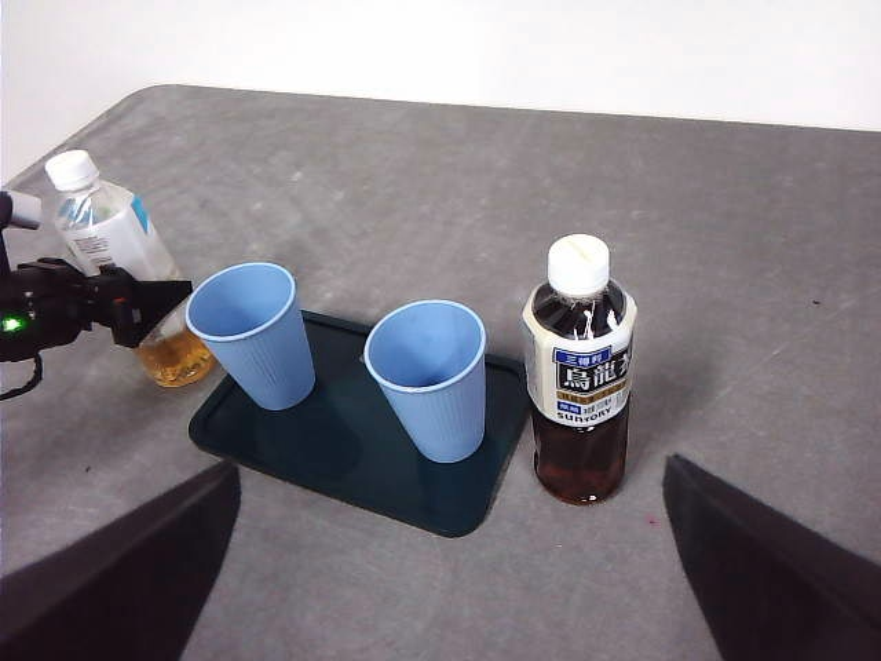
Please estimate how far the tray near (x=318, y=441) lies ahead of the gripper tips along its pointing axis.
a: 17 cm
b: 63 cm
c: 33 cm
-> c
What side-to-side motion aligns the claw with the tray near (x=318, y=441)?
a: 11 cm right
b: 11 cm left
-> b
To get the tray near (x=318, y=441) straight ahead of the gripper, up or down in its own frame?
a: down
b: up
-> a
